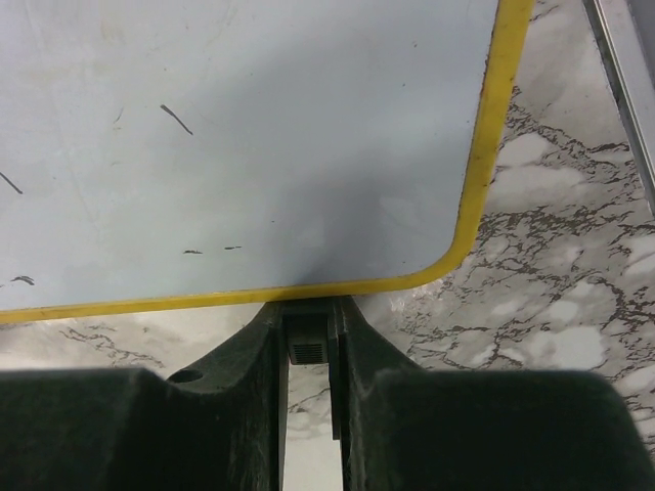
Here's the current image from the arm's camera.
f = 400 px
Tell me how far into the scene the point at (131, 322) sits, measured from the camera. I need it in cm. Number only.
15.7
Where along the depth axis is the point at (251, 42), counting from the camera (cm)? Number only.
8.6
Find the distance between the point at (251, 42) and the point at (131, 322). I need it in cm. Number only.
11.9
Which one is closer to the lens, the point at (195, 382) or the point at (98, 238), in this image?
point at (195, 382)
